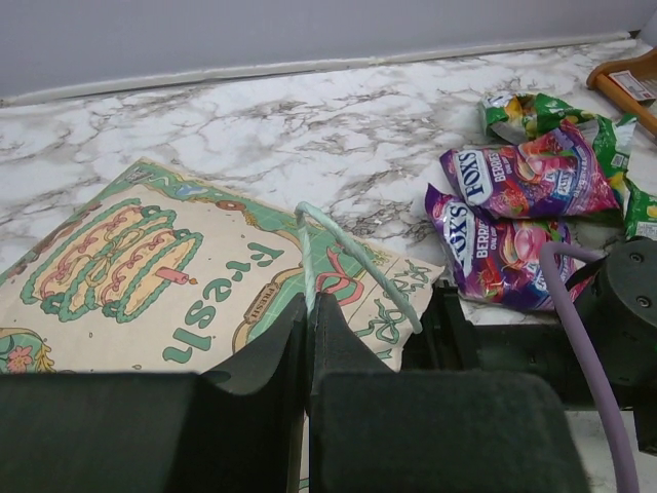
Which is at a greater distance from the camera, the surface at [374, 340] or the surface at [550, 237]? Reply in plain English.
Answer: Farther: the surface at [550, 237]
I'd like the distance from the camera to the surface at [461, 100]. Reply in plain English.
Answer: I'd say 599 millimetres.
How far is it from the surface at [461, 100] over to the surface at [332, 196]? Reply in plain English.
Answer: Approximately 284 millimetres.
